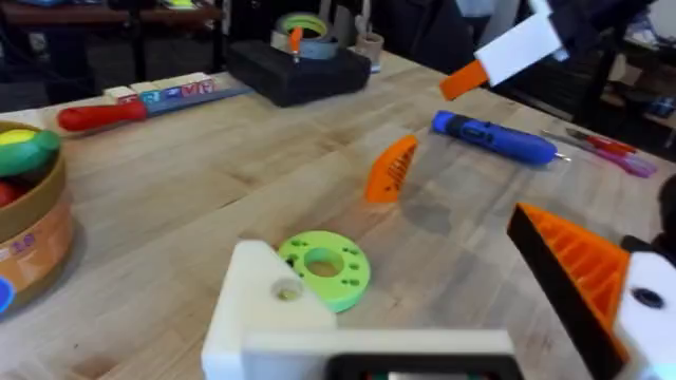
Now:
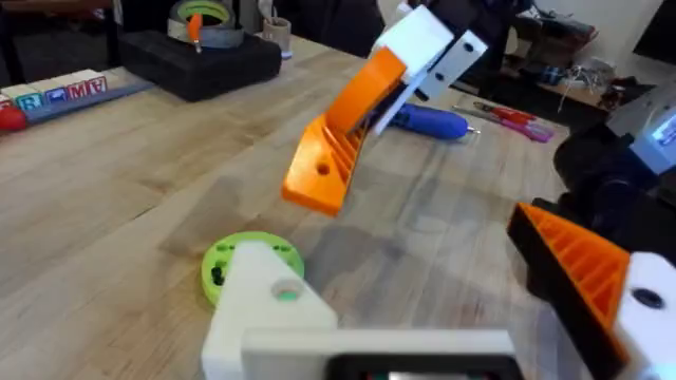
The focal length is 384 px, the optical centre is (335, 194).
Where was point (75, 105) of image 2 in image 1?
[185, 102]
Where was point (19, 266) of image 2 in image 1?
[129, 234]
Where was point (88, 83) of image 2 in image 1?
[198, 84]
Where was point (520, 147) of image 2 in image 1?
[615, 180]
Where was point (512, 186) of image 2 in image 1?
[601, 219]
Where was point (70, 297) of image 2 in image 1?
[165, 266]
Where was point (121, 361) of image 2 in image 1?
[200, 328]
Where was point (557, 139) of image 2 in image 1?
[660, 176]
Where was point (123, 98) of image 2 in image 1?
[225, 99]
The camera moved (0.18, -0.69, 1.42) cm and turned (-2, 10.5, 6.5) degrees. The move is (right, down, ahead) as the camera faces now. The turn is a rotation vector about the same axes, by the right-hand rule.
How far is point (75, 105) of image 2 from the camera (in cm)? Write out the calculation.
In image 1: (185, 102)
Lens distortion: small
With the camera's turn undone = (185, 102) rotated by (2, -10.5, -6.5) degrees = (83, 102)
Parallax in x = 83 - 75 = 8 px, too small to triangulate
Depth ≈ 51.9 cm
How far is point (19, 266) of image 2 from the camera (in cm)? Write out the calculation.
In image 1: (129, 234)
Lens distortion: small
With the camera's turn undone = (129, 234) rotated by (2, -10.5, -6.5) degrees = (35, 255)
Parallax in x = 35 - 19 = 16 px
Pixels from centre = 35 - 335 = -300 px
Depth = (focal length · move right - pixels from centre · move ahead) / parallax = (384 · 0.18 - (-300) · 1.42) / 16 = (69.12 - (-426)) / 16 = 495.12 / 16 = 30.9 cm
